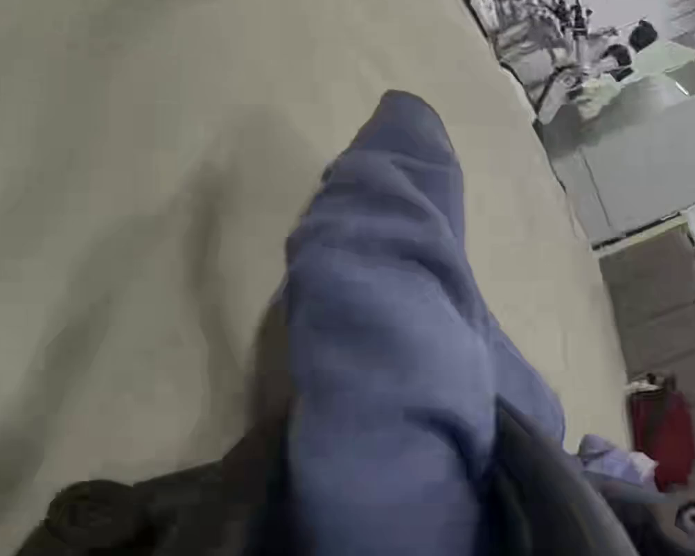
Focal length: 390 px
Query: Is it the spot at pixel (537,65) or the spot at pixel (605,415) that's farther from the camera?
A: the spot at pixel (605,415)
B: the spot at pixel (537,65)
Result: B
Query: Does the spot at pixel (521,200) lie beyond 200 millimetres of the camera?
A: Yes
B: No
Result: A
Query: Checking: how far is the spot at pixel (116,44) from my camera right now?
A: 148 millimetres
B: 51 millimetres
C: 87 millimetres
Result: C
